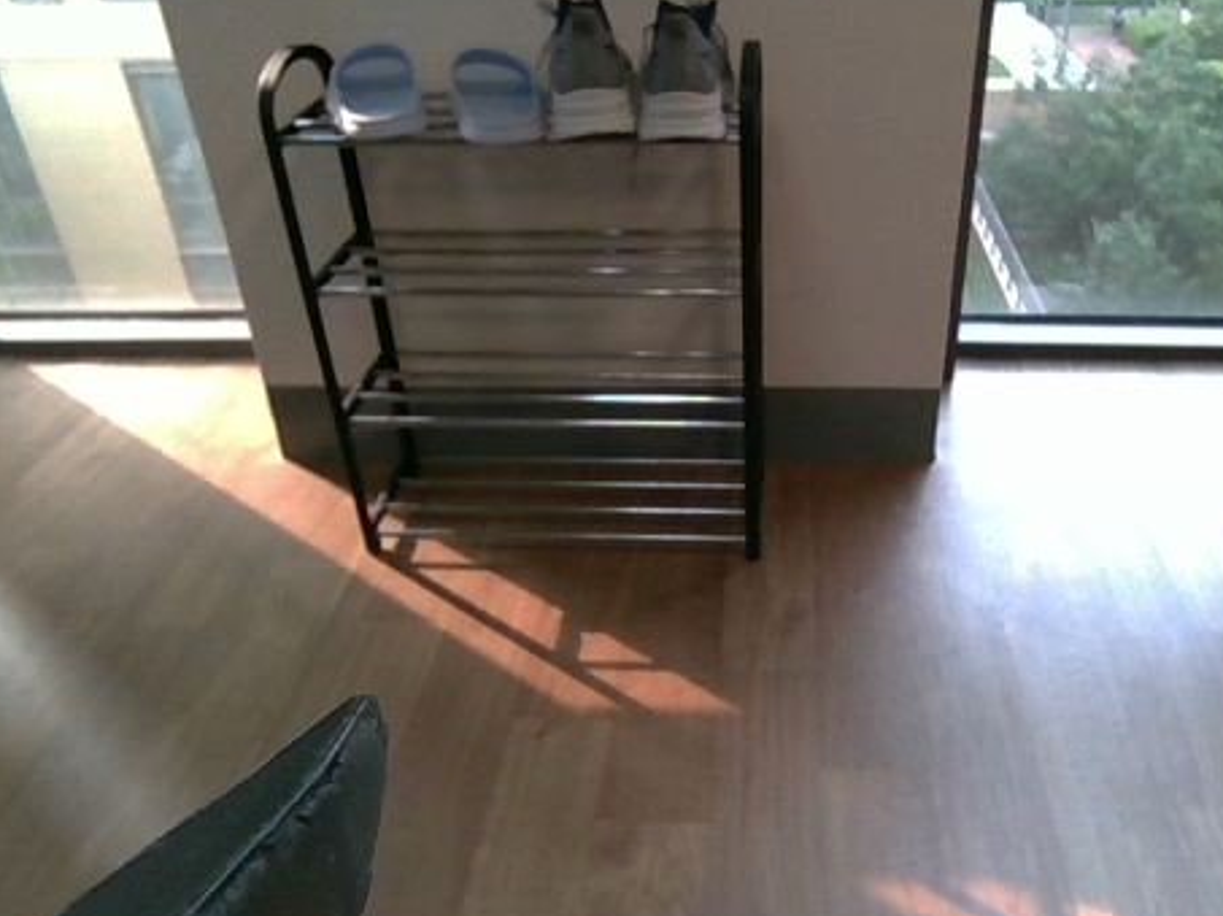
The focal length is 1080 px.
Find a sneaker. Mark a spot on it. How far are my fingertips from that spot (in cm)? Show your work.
Where the fingertips would meet: at (830, 735), depth ≈ 10.0 cm
Sneaker: at (687, 74), depth ≈ 106.8 cm
Forward = object depth - fingertip depth = 106.8 - 10.0 = 96.8 cm
Right of the fingertips ≈ -6.7 cm
Down from the fingertips ≈ -44.0 cm
Straight-line distance = √(forward² + right² + down²) = √(96.8² + (-6.7)² + (-44.0)²) = 106.5 cm
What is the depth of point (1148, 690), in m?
1.109
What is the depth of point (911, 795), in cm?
99.3
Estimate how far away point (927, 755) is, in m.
1.033
